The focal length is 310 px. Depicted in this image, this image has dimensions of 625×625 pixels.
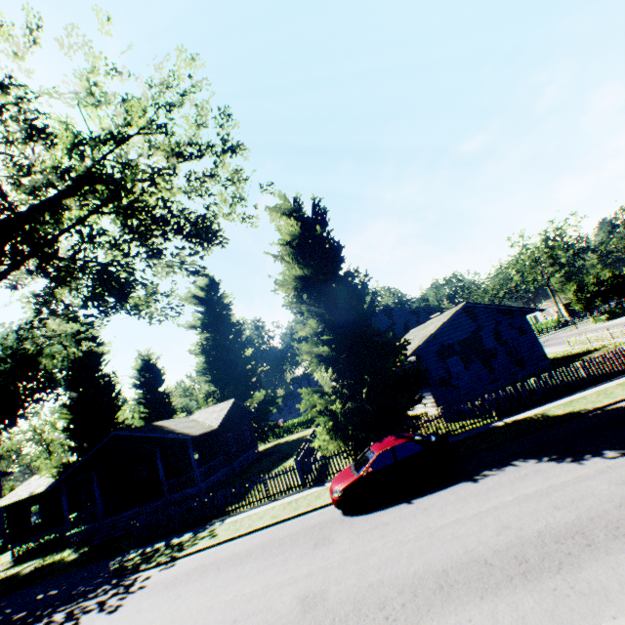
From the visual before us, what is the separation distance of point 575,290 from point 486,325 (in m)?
37.3

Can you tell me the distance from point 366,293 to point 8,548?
159 feet

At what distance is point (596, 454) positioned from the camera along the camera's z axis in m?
9.02

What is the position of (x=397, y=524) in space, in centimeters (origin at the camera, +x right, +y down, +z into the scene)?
(249, 619, 911)

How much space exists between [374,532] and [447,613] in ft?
12.8

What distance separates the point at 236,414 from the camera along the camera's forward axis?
33.7m

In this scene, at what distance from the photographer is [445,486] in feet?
34.4

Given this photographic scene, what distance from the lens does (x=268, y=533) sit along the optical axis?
1202cm

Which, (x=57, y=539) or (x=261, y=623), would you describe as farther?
(x=57, y=539)

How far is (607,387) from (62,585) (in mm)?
26952

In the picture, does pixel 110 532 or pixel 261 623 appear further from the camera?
pixel 110 532

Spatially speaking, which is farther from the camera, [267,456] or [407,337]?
[267,456]

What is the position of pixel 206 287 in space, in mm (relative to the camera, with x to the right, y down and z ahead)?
(-14898, -3501, 43938)

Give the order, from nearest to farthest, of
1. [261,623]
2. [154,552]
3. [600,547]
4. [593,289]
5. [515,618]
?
[515,618] → [600,547] → [261,623] → [154,552] → [593,289]

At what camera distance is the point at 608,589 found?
4867 mm

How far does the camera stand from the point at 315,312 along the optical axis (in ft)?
59.8

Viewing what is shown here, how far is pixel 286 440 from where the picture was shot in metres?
40.7

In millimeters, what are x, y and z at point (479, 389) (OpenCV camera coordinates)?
(10856, 4998, 20375)

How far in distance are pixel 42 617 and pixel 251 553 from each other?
864 cm

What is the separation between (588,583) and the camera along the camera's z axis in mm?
5090

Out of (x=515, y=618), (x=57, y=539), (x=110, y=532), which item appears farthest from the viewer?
(x=57, y=539)

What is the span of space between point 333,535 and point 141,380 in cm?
4003

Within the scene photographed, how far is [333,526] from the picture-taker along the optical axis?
10.5m
